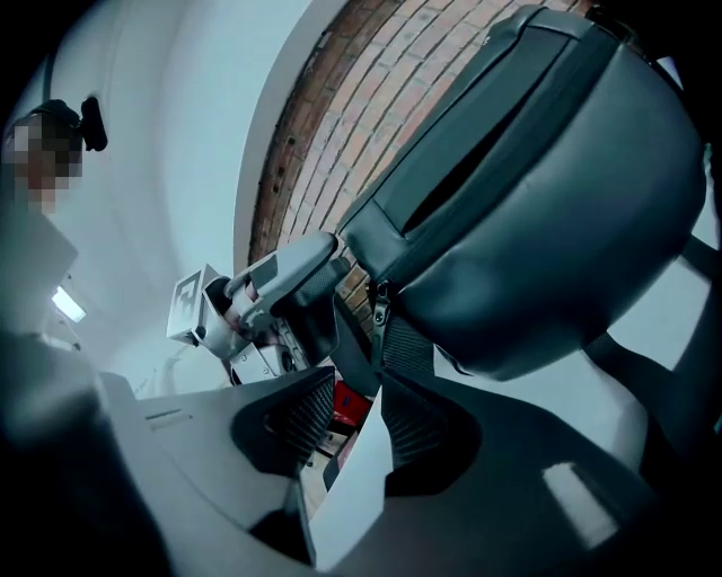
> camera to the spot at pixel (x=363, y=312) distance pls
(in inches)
27.5 inches
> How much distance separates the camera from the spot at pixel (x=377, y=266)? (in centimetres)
13.5 centimetres
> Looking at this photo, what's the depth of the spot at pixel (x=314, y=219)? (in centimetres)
57.4 centimetres
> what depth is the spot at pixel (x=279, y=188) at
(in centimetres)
56.8 centimetres
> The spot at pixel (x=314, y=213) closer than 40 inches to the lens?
yes
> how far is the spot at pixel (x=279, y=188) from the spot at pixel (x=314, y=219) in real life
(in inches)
7.9 inches
